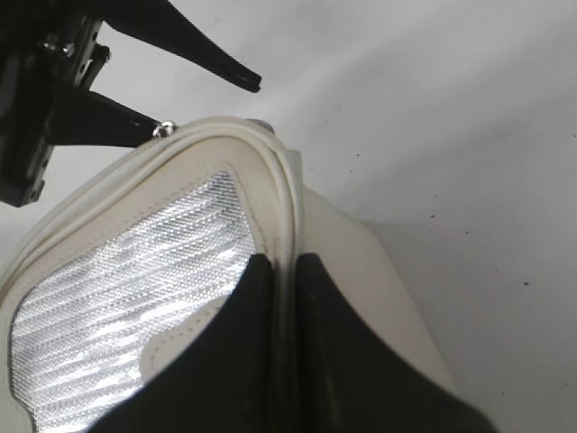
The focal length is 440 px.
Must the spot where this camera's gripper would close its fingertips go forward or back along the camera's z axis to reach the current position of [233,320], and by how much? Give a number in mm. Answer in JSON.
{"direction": "back", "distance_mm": 36}

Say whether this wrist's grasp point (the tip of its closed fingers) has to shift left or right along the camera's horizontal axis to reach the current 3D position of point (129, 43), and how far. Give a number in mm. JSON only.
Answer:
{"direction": "left", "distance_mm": 152}

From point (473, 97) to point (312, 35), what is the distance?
0.417 feet

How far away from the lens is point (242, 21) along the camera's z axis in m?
0.36

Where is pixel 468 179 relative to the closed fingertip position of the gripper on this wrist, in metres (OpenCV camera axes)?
(0.098, -0.036, 0.122)

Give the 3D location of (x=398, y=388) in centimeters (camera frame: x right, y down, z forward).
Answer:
(1.5, 2.7, 6.4)

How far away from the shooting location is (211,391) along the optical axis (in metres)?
0.06

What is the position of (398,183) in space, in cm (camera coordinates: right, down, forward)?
(6.3, -1.0, 25.9)

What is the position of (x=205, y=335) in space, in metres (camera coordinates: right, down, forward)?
(-0.016, 0.025, 0.081)

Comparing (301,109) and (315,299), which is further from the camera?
(301,109)

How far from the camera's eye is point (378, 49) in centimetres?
29.3

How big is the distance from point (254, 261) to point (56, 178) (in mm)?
379

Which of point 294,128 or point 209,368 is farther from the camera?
point 294,128

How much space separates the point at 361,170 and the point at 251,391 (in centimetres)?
21.8

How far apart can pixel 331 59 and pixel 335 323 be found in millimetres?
255

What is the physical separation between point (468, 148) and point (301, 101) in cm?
11.8

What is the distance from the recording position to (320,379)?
0.221ft

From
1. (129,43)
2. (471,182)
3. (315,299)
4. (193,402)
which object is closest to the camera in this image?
(193,402)

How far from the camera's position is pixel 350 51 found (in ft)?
0.99

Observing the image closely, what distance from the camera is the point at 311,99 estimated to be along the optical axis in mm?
306

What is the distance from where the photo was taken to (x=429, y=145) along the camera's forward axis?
10.11 inches

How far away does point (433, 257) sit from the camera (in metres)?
0.24

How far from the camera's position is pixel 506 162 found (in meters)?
0.24

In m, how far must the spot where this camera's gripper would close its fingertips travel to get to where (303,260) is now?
0.01

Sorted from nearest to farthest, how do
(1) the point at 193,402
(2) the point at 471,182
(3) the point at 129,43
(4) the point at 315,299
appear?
(1) the point at 193,402 < (4) the point at 315,299 < (2) the point at 471,182 < (3) the point at 129,43

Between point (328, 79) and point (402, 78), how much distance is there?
5.1cm

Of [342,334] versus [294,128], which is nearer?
[342,334]
